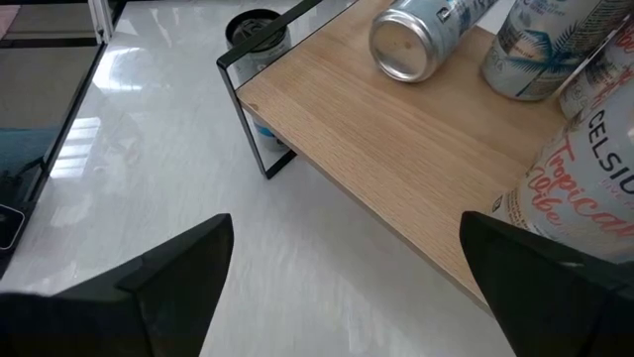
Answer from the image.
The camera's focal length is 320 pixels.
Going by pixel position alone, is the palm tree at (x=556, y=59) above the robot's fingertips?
Yes.
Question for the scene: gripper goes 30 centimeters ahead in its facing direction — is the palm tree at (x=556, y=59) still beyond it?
No.
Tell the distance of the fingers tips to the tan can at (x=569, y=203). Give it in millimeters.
93 millimeters.
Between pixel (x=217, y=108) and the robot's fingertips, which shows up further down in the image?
The robot's fingertips.
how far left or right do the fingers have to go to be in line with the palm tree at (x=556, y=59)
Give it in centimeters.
Right by 14.6 centimeters.
